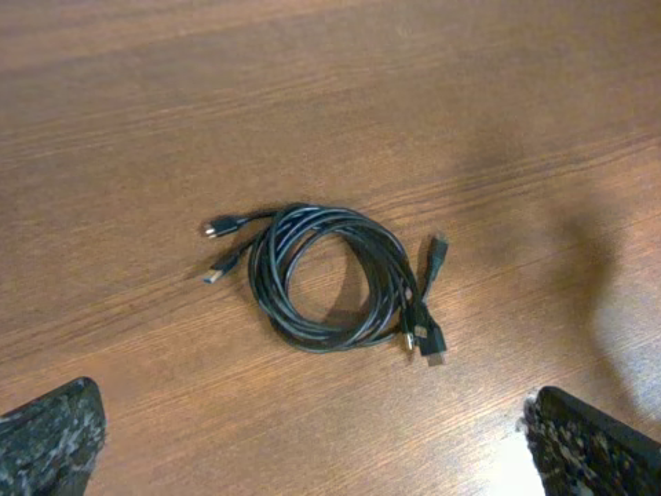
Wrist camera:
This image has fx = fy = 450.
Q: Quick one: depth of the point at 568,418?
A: Approximately 8.5 cm
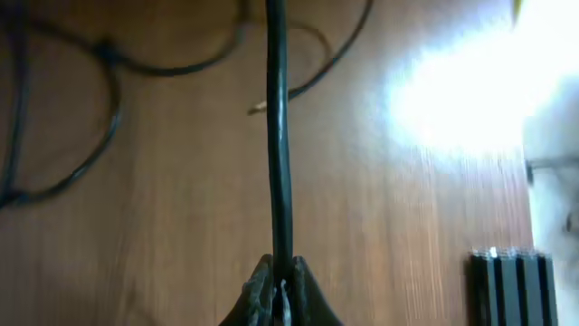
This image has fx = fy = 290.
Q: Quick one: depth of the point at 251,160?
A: Approximately 28.3 cm
